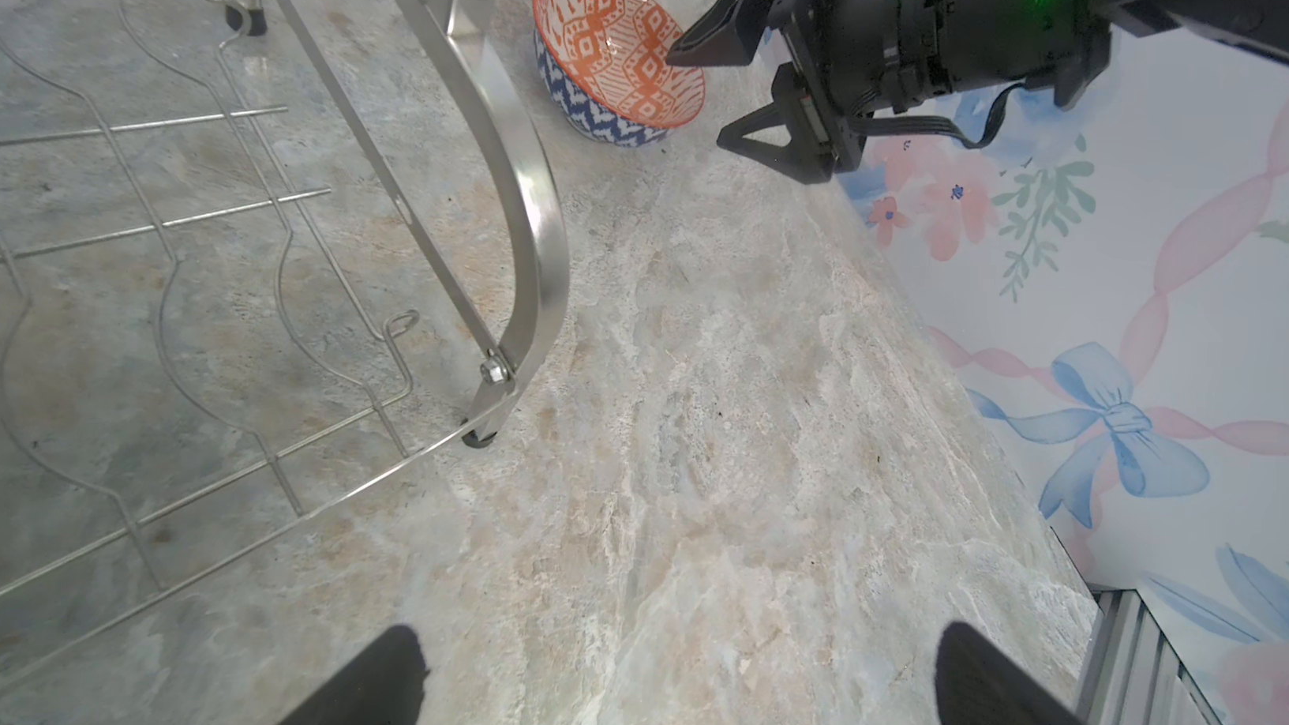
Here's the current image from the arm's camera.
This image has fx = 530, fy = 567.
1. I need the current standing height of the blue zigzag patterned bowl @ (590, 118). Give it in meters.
Approx. 0.047 m
